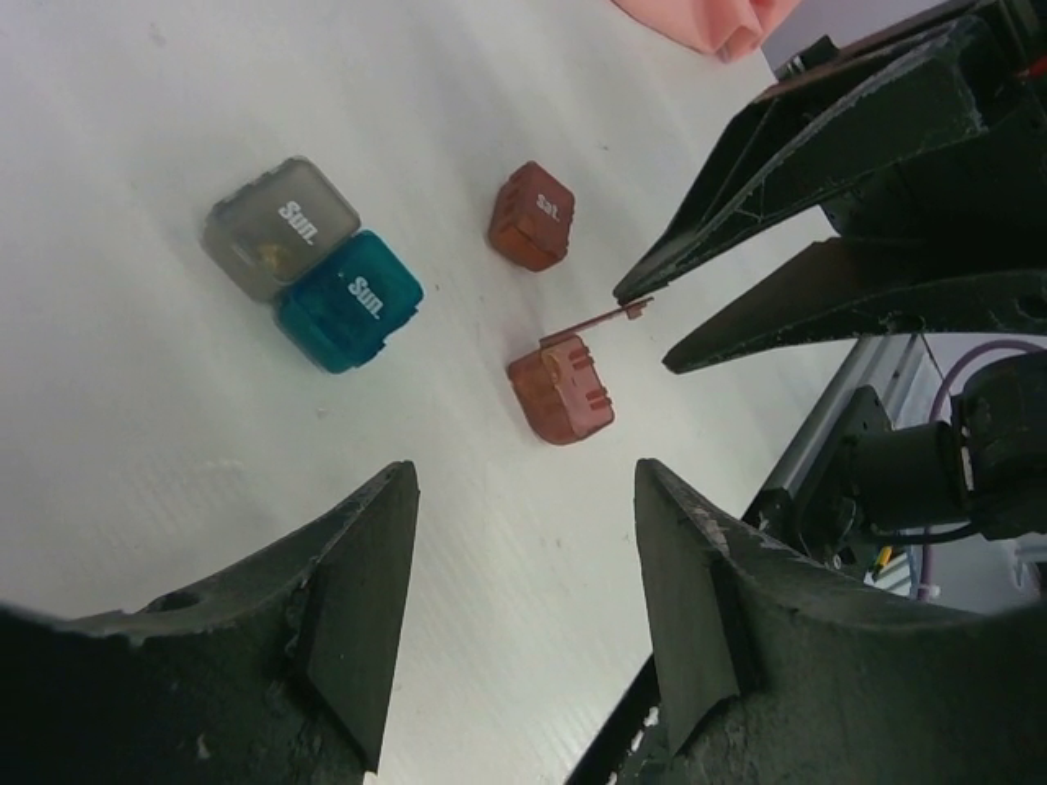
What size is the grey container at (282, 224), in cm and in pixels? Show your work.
Physical span: about 4.0 cm
Opposite edges: (222, 268), (331, 184)
Apparent span = sqrt((331 - 222)^2 + (268 - 184)^2) = 138 px
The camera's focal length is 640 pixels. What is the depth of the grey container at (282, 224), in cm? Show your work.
Distance from the camera = focal length * physical span / apparent span = 640 * 4.0 / 138 = 18.6 cm
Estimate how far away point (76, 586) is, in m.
0.144
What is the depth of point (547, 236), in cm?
25.6
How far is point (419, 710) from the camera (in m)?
0.191
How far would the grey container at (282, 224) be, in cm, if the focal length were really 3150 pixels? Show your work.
Distance from the camera = focal length * physical span / apparent span = 3150 * 4.0 / 138 = 91.3 cm
